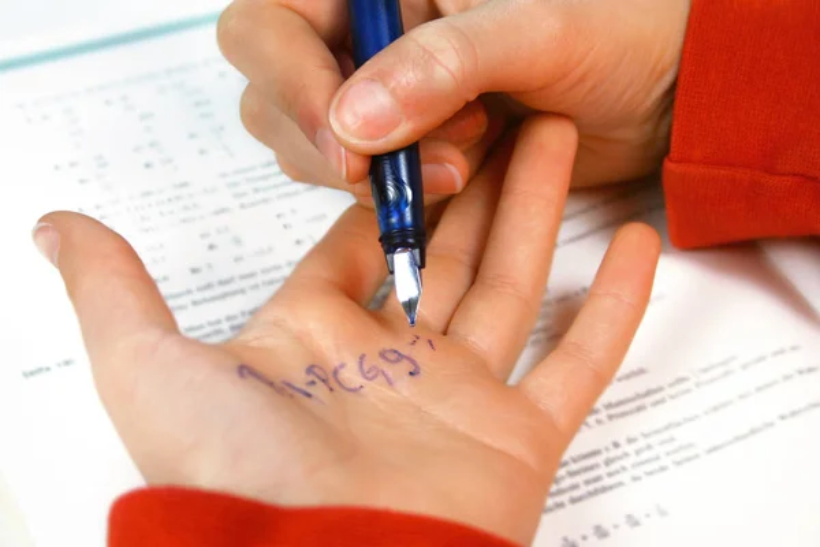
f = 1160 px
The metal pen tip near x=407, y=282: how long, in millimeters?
19 mm.
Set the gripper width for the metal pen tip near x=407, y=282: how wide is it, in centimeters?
0.6 cm.
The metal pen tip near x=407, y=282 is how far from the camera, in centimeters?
28.6 cm.
